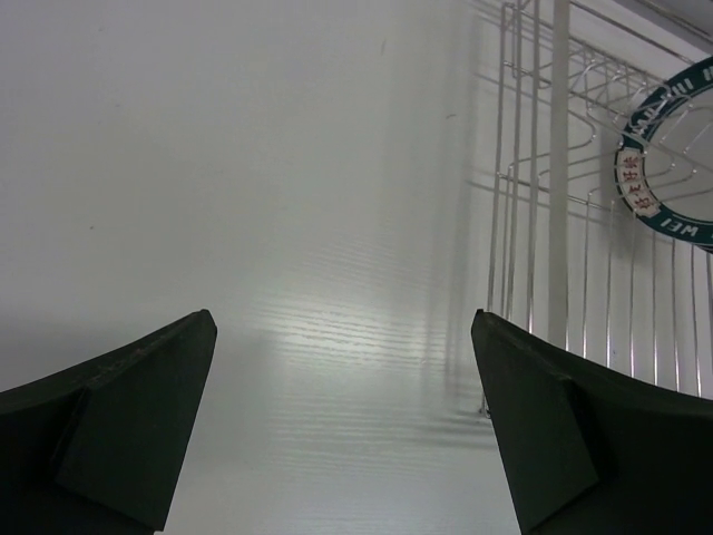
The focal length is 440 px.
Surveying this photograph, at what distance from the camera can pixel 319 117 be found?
13.15 inches

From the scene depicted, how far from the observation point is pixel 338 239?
324 millimetres

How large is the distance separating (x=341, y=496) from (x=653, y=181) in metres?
0.402

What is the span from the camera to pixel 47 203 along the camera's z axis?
0.259m

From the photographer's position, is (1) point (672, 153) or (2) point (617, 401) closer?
(2) point (617, 401)

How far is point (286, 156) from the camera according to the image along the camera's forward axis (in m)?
0.319

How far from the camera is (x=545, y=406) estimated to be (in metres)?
0.095

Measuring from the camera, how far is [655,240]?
45.9 cm

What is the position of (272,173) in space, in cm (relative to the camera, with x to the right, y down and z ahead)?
(-6.3, -6.8, 31.3)

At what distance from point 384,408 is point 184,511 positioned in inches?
5.63

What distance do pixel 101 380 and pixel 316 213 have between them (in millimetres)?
242

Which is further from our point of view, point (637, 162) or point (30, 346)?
point (637, 162)

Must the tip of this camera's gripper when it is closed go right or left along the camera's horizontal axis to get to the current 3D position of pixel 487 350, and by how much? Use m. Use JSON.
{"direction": "right", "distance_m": 0.047}

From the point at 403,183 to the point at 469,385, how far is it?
170 mm

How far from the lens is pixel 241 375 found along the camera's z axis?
0.284 metres

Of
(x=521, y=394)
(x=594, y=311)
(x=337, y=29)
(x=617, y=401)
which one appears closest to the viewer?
(x=617, y=401)

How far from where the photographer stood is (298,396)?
0.968 feet

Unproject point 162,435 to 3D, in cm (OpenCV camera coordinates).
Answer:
(-5.1, 4.3, 11.2)

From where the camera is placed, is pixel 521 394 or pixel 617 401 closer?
pixel 617 401

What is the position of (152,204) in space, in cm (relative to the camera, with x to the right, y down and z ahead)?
(-13.5, -4.1, 28.0)

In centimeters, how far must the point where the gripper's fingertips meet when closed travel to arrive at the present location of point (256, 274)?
16.3

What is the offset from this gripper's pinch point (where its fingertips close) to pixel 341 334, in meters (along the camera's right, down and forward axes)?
(-0.007, 0.029, 0.164)

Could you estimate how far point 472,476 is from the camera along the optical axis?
33.4cm

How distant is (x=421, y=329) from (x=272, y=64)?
23.1cm

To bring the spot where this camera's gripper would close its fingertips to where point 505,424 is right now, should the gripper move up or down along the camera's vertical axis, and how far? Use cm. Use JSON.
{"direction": "down", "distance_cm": 2.5}

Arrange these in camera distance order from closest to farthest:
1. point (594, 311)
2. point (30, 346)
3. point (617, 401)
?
1. point (617, 401)
2. point (30, 346)
3. point (594, 311)

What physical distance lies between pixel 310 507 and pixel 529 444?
0.228 m
